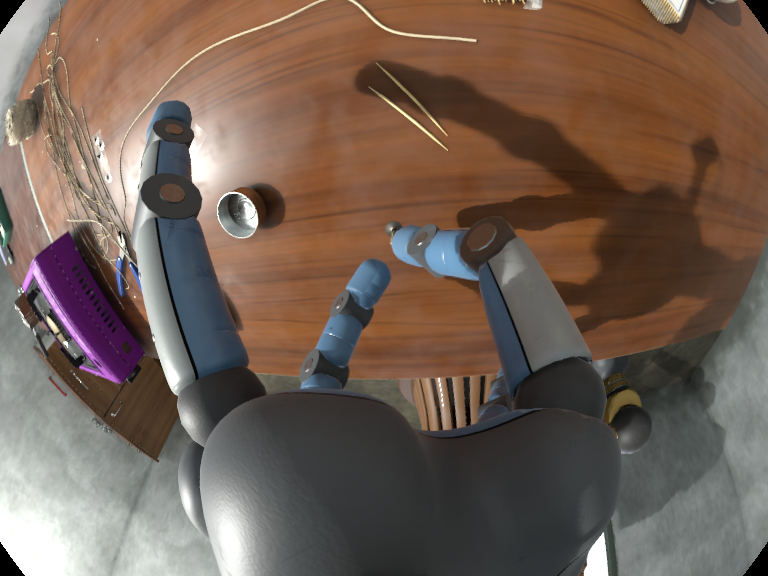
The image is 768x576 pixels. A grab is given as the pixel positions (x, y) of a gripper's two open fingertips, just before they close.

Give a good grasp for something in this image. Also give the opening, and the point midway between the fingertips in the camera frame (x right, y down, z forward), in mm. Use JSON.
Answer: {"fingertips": [[246, 209], [271, 193]], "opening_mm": 28, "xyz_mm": [-95, -66, 189]}

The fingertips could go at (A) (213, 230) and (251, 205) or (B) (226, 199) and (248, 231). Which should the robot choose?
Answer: A

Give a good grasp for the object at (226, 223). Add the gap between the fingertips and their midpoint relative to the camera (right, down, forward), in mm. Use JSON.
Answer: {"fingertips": [[216, 176], [254, 251]], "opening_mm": 71, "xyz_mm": [-120, -59, 197]}

